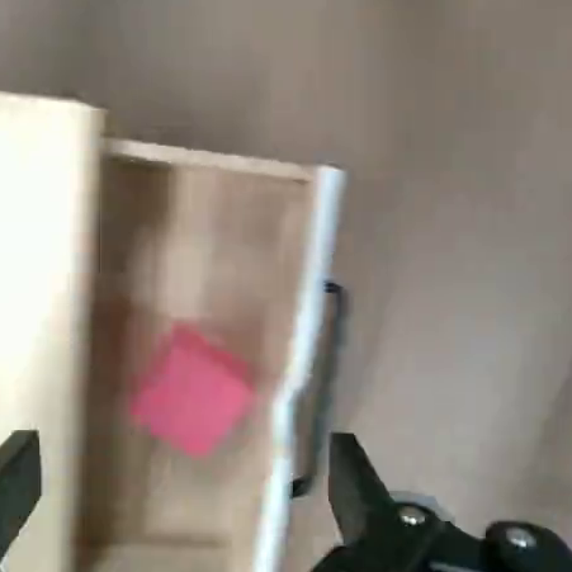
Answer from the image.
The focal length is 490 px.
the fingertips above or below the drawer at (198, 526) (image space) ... above
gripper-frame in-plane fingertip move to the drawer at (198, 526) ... left: 1 cm, down: 23 cm
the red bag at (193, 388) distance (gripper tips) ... 17 cm
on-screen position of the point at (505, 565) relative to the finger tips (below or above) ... below
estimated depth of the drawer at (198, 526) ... 48 cm
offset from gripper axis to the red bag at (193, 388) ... left: 1 cm, down: 4 cm
